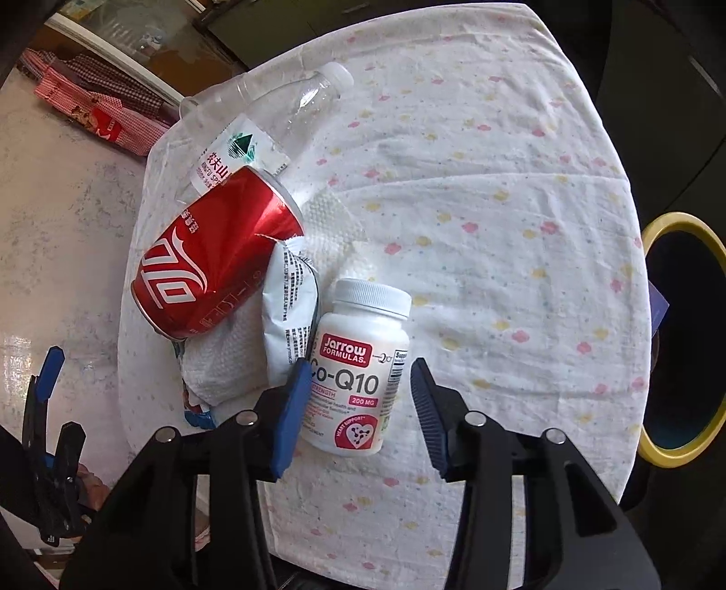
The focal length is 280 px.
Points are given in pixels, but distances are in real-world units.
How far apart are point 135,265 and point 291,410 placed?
1.281 feet

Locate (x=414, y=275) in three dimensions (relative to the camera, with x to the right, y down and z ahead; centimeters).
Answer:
(3.2, -1.2, 15.9)

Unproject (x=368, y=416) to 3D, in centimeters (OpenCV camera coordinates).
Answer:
(0.4, 5.4, 11.8)

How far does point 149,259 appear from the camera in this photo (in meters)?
0.13

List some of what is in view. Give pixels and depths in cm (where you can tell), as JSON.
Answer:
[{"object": "purple box", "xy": [658, 309]}, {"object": "yellow-rimmed bin", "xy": [654, 236]}, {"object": "white pill bottle", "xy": [359, 363], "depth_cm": 11.7}, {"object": "crumpled paper towel", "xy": [227, 359], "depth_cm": 16.4}, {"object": "cloth-covered worktop", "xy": [477, 227], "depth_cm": 15.0}, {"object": "white snack pouch", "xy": [291, 313], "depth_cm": 12.3}]

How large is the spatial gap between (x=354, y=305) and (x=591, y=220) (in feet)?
0.50

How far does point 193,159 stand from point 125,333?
0.27 meters

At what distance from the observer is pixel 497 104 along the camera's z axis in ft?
0.51

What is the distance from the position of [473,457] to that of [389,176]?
170mm

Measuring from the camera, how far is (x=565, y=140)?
0.430 feet

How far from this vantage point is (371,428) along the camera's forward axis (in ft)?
0.39

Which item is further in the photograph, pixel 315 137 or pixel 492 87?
pixel 315 137

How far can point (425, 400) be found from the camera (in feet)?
0.32

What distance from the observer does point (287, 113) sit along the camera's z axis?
0.553 ft

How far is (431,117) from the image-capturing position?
0.566 feet

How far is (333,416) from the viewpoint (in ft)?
0.38

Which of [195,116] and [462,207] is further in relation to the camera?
[195,116]

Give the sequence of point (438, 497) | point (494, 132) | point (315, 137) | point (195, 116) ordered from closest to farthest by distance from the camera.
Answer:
1. point (438, 497)
2. point (494, 132)
3. point (315, 137)
4. point (195, 116)
